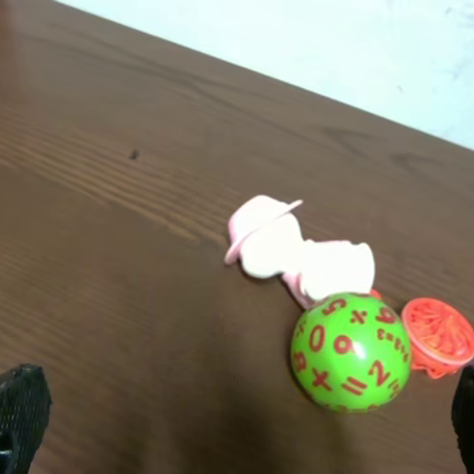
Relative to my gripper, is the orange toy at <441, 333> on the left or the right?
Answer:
right
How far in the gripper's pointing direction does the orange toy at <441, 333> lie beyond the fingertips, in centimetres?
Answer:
15.4
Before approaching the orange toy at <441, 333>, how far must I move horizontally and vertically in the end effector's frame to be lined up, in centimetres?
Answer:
13.1 to the right, 10.9 down
